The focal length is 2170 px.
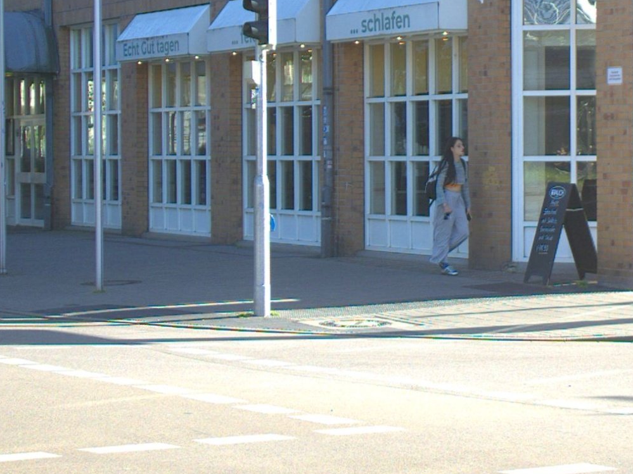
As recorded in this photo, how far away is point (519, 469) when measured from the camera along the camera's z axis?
428 inches

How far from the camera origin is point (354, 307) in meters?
23.2

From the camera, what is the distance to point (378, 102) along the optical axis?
29798 millimetres

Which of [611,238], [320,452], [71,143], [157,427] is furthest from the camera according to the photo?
[71,143]

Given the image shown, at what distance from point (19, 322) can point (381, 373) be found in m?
7.29

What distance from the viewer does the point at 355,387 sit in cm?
1526

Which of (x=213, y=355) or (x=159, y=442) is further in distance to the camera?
(x=213, y=355)

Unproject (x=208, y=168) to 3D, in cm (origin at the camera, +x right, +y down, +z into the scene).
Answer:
(-208, -130, 4161)

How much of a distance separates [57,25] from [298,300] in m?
17.6

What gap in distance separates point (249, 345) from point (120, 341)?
137cm

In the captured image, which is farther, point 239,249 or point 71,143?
point 71,143

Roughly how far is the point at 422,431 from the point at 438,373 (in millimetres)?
4063

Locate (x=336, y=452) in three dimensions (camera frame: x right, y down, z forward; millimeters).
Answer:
(108, 1145, 11655)

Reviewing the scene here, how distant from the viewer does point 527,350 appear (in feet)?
62.5

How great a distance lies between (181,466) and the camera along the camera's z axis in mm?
11111

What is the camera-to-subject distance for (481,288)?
80.8ft

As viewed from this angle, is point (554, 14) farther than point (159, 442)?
Yes

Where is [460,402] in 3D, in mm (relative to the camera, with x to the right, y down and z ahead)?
(945, 1084, 14316)

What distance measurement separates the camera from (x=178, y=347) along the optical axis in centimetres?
1937

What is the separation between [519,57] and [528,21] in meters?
0.46

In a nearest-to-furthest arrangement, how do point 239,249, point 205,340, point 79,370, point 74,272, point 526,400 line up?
point 526,400 → point 79,370 → point 205,340 → point 74,272 → point 239,249

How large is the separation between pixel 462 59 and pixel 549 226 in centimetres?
293

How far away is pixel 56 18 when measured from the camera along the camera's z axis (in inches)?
1597
